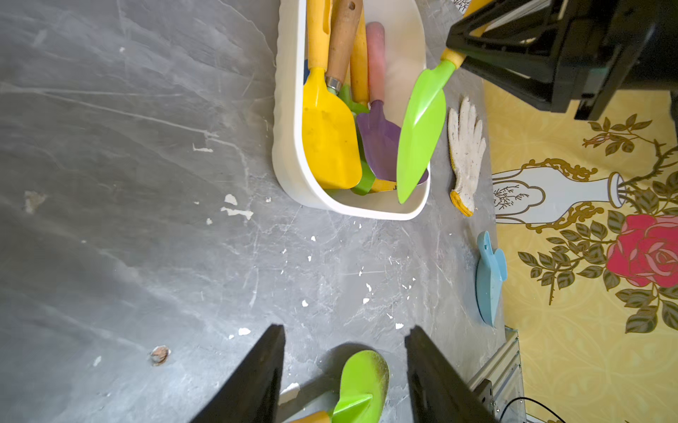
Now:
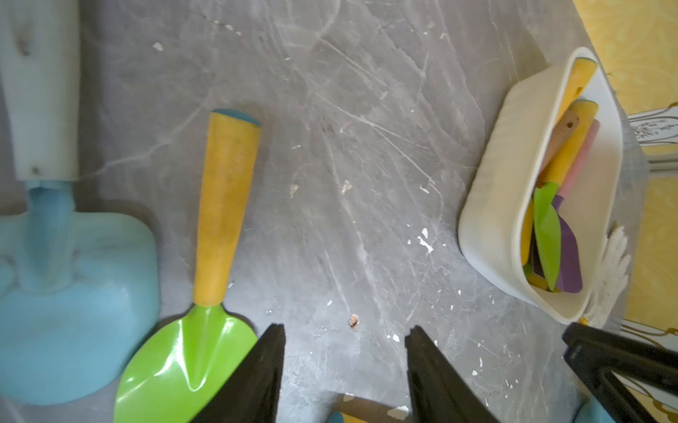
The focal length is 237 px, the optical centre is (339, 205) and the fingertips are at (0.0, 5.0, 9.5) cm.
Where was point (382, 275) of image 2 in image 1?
[182, 279]
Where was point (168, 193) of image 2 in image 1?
out of view
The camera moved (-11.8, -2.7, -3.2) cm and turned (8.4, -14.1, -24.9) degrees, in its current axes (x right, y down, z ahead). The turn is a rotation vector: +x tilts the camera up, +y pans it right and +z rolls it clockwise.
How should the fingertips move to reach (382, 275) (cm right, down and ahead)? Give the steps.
Match in image 1: (182, 279)
Lens distortion: small
Without the rotation = (182, 279) rotated by (-8.4, 14.1, 24.9) degrees = (229, 250)
Parallax in x = 229 - 382 = -153 px
Pixels from centre = 229 - 339 = -110 px
Depth = (focal length * move right - pixels from centre * move ahead) / parallax = (237 * (-11.8) - (-110) * (-3.2)) / (-153) = (-2796.6 - 352) / (-153) = -3148.6 / (-153) = 20.6 cm
Right of the camera ~ 3.7 cm
Down from the camera ~ 5.7 cm
From the fingertips = (right, down, depth) - fingertips = (3.7, 5.7, 20.6) - (0.0, 5.0, 9.5) = (3.7, 0.7, 11.1) cm
If I closed now, would that point be between the fingertips? no
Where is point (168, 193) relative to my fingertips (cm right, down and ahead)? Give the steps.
Match in image 1: out of view, so can't triangulate
Depth by eye ~ 13.8 cm
Right of the camera = (x - centre x) * depth / focal length = (168 - 339) * 13.8 / 237 = -10.0 cm
Down from the camera = (y - centre y) * depth / focal length = (193 - 205) * 13.8 / 237 = -0.7 cm
From the fingertips = (right, down, depth) - fingertips = (-10.0, -0.7, 13.8) - (0.0, 5.0, 9.5) = (-10.0, -5.7, 4.3) cm
If I closed now, would that point be between the fingertips? no
